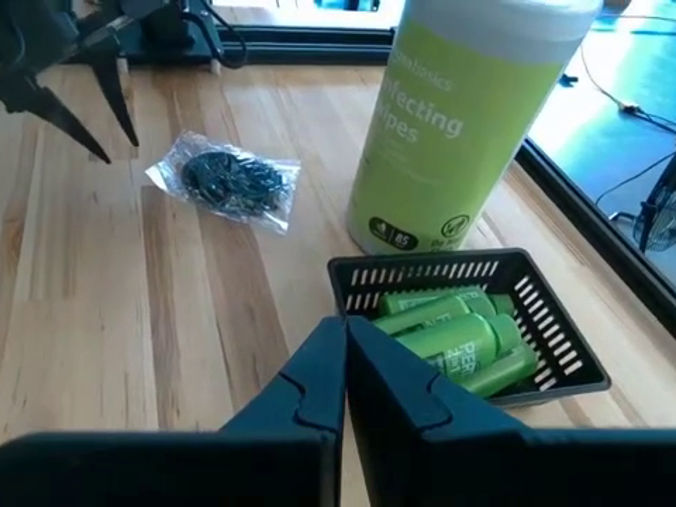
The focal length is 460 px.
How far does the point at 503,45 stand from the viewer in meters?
0.247

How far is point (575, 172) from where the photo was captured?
7.119ft

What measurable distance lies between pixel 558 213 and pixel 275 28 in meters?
0.427

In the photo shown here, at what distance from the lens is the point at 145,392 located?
0.272 meters

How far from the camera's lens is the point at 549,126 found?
2433mm

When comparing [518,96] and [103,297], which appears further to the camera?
[103,297]

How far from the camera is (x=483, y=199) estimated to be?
1.096 feet

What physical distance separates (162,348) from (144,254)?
0.278 feet

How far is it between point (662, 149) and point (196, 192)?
2.787 m

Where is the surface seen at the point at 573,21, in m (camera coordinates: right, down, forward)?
(0.122, -0.120, 0.244)

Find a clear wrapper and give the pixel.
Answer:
[227, 178]

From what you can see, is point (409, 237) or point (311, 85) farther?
point (311, 85)

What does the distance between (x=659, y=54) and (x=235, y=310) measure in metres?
4.226

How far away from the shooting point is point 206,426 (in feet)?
0.877

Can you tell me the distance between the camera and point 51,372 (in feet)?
0.877

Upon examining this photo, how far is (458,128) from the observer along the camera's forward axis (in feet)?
0.929

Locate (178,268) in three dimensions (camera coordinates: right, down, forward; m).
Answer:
(-0.122, 0.011, 0.339)

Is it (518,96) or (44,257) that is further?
(44,257)
